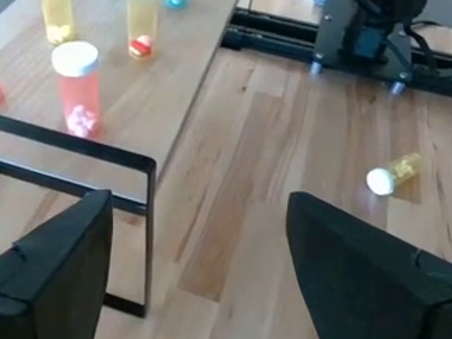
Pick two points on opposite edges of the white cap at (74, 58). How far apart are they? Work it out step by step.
True size: about 2.7 cm
Endpoints: (52, 58), (98, 58)
Size in the image = 98 - 52 = 46 px
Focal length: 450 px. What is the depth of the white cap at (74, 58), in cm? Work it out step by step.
Distance from the camera = focal length * true size / size in the image = 450 * 2.7 / 46 = 26.4 cm
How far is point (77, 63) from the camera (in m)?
0.26
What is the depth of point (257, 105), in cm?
55.6
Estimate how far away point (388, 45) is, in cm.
57.9
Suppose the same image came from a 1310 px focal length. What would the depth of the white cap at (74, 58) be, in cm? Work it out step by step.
Distance from the camera = focal length * true size / size in the image = 1310 * 2.7 / 46 = 76.9 cm
